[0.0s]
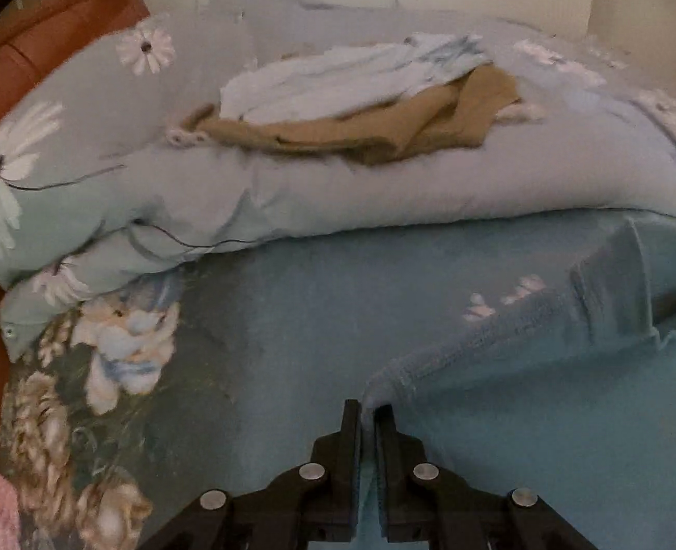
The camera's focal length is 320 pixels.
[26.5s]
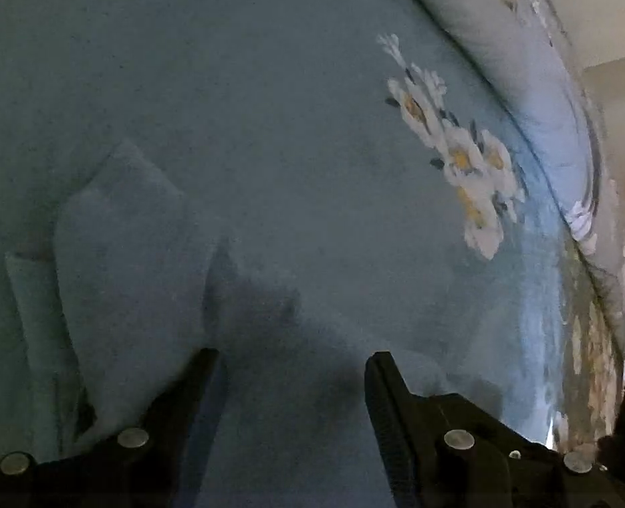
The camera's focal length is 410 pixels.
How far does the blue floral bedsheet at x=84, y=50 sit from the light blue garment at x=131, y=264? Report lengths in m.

It's about 0.078 meters.

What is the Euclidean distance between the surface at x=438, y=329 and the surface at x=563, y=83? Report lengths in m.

Estimated: 0.566 meters.

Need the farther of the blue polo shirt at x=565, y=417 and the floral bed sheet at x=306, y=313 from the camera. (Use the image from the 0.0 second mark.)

That would be the floral bed sheet.

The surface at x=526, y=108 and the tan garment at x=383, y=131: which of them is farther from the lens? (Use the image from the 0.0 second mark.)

The surface at x=526, y=108, by depth.

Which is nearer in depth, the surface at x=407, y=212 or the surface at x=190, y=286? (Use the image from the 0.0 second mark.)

The surface at x=407, y=212.

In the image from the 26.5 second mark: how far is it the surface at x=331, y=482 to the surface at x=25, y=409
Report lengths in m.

My estimate is 0.123 meters.

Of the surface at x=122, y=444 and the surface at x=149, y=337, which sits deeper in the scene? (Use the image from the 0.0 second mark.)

The surface at x=149, y=337 is the more distant one.

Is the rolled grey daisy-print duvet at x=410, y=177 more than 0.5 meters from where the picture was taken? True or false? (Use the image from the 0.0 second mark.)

false

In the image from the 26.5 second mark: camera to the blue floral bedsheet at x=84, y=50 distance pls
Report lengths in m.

Around 0.113 meters.

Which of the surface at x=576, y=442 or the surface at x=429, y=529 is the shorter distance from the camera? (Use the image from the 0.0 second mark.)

the surface at x=429, y=529

